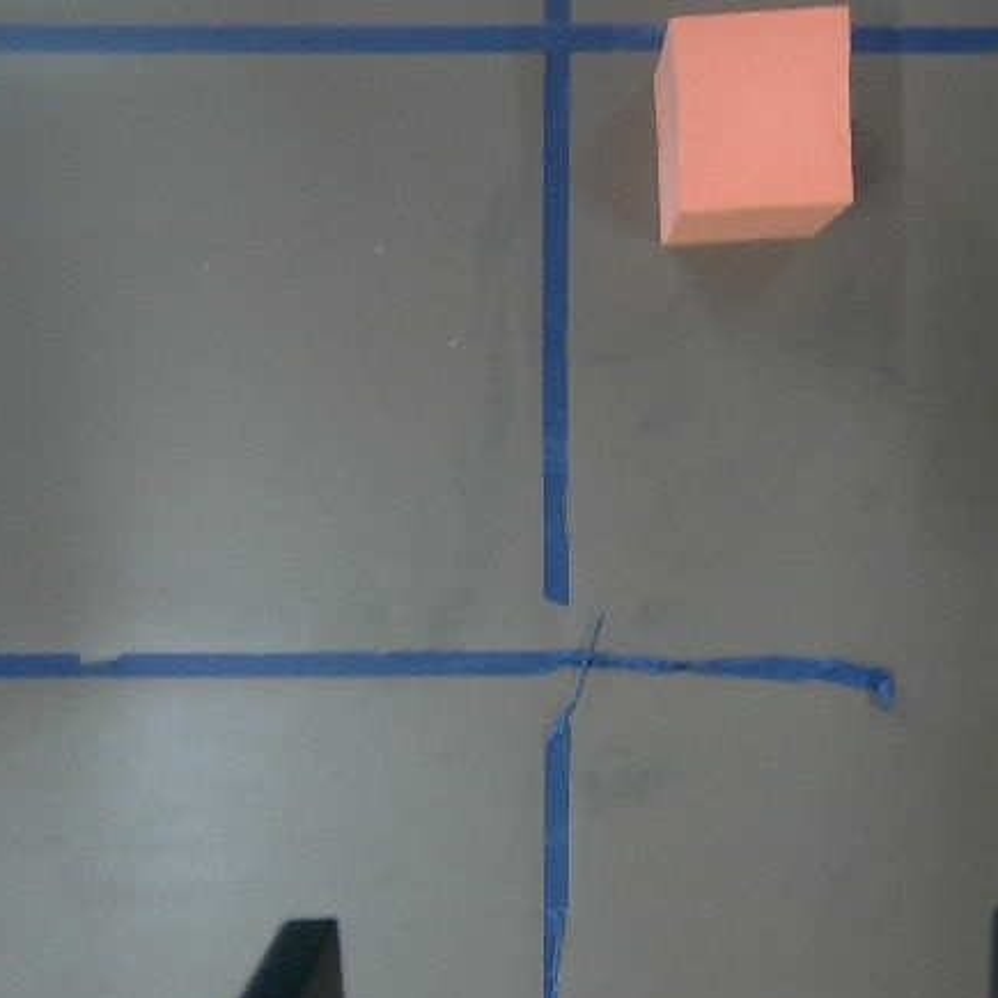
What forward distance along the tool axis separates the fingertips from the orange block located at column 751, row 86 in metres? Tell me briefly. 0.209 m forward.
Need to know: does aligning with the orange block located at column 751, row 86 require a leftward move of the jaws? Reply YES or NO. NO.
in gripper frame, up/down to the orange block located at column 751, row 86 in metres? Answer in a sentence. Go 0.190 m up.
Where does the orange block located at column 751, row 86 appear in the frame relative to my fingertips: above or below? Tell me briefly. The orange block located at column 751, row 86 appears above the fingertips in the frame.
